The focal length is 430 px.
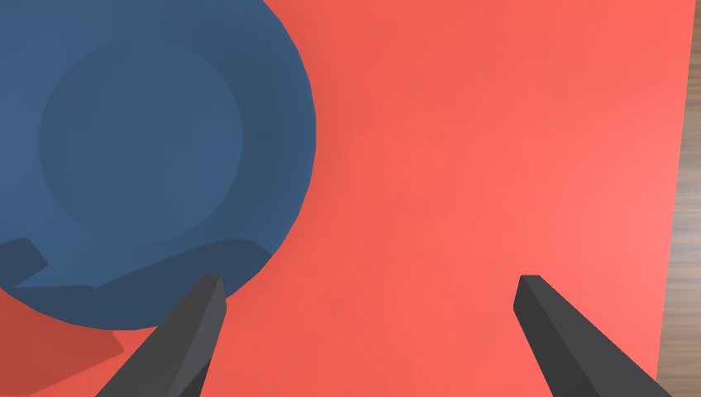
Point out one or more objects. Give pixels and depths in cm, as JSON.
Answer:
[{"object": "plate", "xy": [145, 152], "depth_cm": 26.4}]

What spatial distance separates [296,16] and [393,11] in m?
0.061

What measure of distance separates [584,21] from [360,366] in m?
0.252

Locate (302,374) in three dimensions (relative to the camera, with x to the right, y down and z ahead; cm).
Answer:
(-2.9, 10.6, 26.2)

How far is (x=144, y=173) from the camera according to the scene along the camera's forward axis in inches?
10.39

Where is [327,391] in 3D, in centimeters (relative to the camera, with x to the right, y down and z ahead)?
(-1.4, 11.7, 26.1)

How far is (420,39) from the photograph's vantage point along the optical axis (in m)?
0.267

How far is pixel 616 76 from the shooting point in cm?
26.4

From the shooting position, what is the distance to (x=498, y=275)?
0.858ft

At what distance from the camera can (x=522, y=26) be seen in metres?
0.266

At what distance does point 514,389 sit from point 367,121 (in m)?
0.184

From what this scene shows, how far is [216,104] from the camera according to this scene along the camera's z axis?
0.867 feet

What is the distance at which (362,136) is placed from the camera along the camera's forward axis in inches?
10.47

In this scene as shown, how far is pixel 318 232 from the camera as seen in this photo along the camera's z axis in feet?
0.868

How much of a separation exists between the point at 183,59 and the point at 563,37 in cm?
23.4
